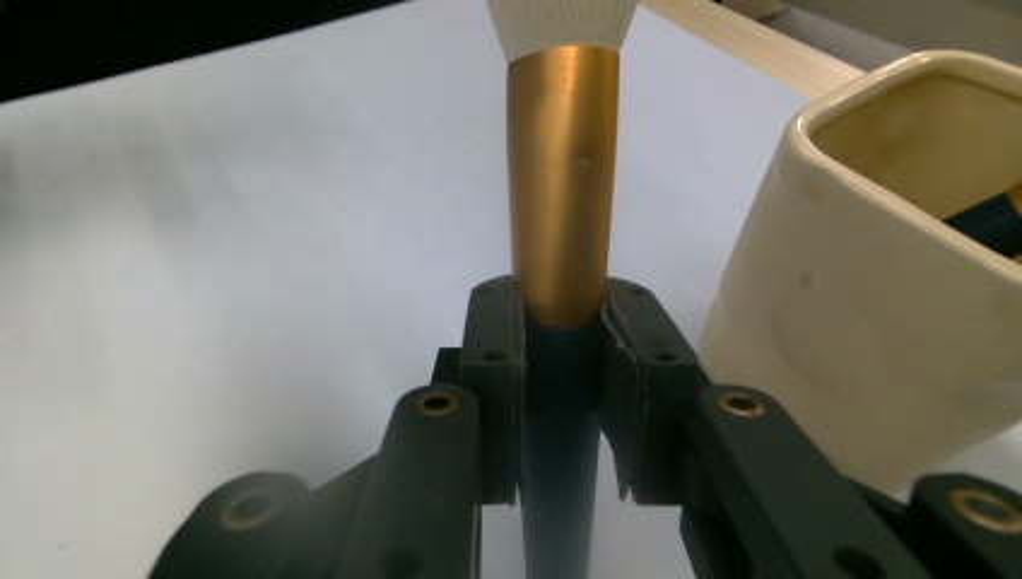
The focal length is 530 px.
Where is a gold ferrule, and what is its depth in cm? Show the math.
Position in the image: (562, 78)
Edges: (564, 47), (564, 326)
Size in pixels = 326 - 47 = 279 px
Physical size: about 4.2 cm
Distance from the camera = focal length * physical size / size in pixels = 530 * 4.2 / 279 = 8.0 cm
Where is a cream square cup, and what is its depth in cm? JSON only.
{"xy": [864, 322], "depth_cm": 13.1}
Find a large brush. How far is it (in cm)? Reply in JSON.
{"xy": [562, 34], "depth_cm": 7.3}
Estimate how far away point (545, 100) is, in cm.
7.5
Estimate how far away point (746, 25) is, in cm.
45.2
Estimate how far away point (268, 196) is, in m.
0.30
